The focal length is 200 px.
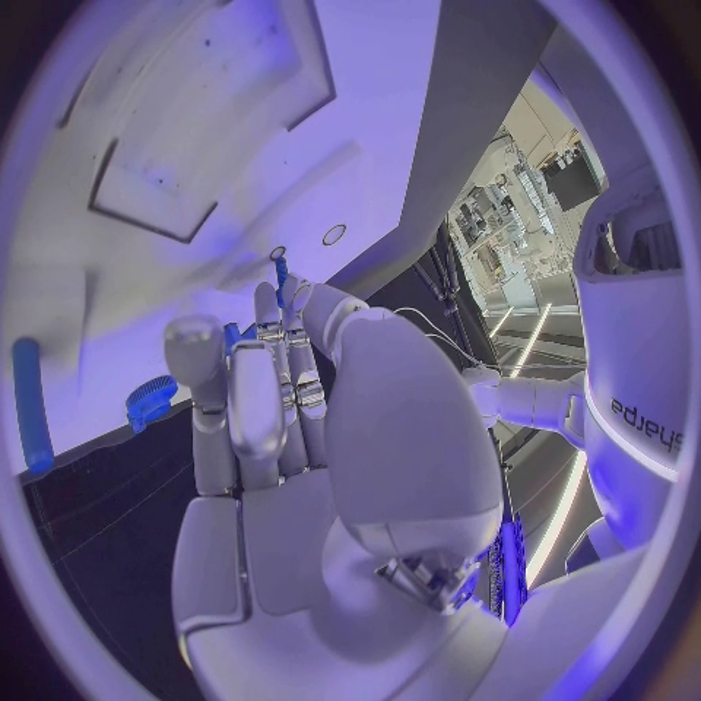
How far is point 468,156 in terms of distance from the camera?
0.16 m

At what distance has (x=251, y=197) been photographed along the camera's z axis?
0.252ft

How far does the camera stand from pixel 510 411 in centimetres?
34.5

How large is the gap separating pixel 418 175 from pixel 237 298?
7.32 inches

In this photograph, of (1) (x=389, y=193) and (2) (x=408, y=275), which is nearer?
(1) (x=389, y=193)

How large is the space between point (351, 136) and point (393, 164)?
5.5 centimetres

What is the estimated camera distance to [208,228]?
0.243 feet

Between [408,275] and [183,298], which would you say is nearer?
[183,298]

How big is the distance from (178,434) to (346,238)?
0.89 metres

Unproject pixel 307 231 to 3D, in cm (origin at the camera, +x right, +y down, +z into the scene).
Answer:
(-2.6, -6.8, 12.9)

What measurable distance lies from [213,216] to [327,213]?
0.267 ft

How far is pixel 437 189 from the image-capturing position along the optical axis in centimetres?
20.2

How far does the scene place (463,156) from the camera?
0.516ft

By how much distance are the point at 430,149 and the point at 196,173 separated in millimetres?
168

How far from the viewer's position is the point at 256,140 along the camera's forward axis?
54mm

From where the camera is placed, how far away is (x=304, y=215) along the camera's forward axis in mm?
113

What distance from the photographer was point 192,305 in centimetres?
10.9

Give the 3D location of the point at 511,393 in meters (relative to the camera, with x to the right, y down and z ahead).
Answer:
(0.384, 0.080, 0.347)

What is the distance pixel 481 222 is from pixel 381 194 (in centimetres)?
386.0

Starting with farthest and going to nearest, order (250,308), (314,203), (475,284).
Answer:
(475,284), (250,308), (314,203)

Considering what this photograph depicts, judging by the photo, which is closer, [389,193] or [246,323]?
[389,193]

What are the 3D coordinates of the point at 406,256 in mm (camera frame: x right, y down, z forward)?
(159, -189, 460)

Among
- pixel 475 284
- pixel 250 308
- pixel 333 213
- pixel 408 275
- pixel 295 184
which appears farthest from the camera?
pixel 475 284
